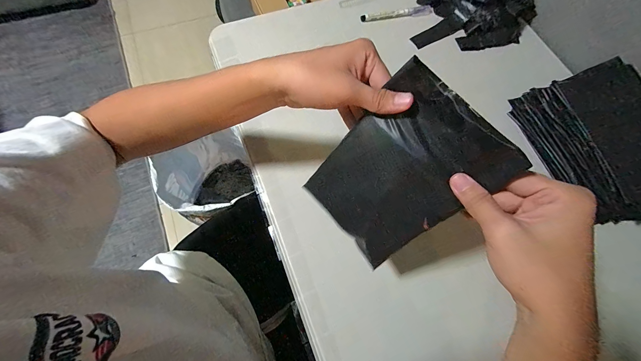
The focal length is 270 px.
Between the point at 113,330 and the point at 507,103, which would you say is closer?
the point at 113,330

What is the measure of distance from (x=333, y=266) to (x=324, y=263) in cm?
1.2

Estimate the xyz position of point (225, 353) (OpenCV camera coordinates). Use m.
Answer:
(-0.111, 0.202, 0.317)

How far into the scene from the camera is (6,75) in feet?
4.208

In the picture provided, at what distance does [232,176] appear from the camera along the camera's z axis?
107.5 centimetres

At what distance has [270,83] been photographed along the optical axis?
25.2 cm

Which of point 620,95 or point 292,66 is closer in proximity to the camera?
point 292,66

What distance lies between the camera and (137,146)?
321mm

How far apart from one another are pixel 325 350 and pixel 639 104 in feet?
1.707

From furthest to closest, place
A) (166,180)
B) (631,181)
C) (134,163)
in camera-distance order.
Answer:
(134,163), (166,180), (631,181)

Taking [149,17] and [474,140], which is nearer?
[474,140]

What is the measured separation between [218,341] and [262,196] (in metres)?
0.183

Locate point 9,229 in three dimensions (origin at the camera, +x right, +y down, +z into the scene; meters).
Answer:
(-0.242, 0.038, 0.211)

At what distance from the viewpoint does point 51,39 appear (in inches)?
52.84

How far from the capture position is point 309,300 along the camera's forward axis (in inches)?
13.25

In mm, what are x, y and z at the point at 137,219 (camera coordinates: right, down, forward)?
(-732, 156, 1086)

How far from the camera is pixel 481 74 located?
1.605 feet

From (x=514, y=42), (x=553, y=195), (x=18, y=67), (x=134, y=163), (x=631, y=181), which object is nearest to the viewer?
(x=553, y=195)

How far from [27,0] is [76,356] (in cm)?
203.3

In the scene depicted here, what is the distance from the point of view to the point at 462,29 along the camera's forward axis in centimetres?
51.6

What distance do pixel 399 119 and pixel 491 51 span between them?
40.2 centimetres

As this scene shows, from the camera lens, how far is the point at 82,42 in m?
1.368

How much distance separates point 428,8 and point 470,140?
0.437 metres
